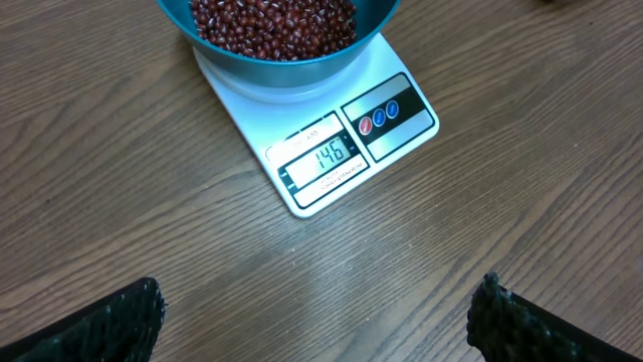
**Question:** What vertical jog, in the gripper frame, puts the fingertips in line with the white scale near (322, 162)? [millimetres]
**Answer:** down: 30 mm

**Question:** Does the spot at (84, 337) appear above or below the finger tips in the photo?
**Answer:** below

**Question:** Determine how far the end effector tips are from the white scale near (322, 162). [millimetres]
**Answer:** about 175 mm

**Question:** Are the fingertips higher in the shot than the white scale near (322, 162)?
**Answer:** no

